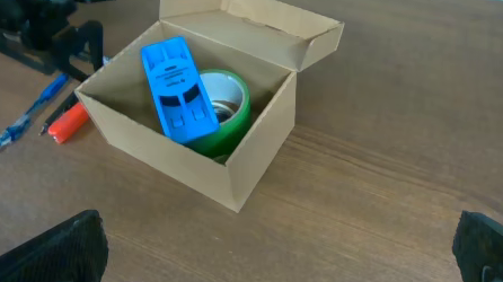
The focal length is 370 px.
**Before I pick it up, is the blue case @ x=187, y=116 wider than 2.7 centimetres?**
Yes.

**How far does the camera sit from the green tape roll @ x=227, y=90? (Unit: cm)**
43.3 centimetres.

